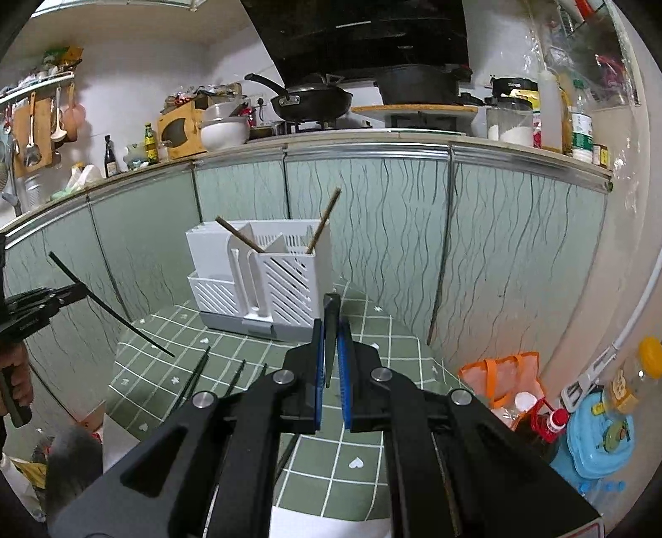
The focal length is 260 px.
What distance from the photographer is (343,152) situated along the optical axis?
59.9cm

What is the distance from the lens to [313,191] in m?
0.69

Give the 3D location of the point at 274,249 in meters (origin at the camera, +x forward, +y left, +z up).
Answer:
(0.384, 0.085, 0.030)

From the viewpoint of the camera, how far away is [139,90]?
2.828 ft

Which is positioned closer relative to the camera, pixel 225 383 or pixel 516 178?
pixel 225 383

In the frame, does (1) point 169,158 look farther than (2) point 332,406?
Yes

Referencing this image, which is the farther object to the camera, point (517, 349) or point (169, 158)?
point (169, 158)

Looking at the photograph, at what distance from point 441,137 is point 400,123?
372mm

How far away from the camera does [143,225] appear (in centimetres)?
71.7

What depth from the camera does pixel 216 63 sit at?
45.93 inches

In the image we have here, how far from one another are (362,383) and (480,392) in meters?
0.60

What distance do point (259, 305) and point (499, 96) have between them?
954mm

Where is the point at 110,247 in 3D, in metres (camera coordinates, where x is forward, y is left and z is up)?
(0.606, 0.717, 0.066)

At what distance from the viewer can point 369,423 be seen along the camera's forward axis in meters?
0.07

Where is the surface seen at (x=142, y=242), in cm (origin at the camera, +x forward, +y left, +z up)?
(72.7, 66.0, 9.2)

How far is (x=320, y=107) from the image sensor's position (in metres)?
0.79

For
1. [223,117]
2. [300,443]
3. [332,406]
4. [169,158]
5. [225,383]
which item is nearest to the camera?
[300,443]

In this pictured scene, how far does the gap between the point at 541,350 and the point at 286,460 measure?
0.75 metres

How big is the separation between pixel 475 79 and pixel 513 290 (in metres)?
0.89

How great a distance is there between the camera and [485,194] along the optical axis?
47.9 cm

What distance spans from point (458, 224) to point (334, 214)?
0.33 metres

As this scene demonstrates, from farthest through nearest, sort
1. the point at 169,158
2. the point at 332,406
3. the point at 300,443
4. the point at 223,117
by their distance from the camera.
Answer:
the point at 169,158 > the point at 223,117 > the point at 332,406 > the point at 300,443

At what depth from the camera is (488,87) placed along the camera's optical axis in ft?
2.39
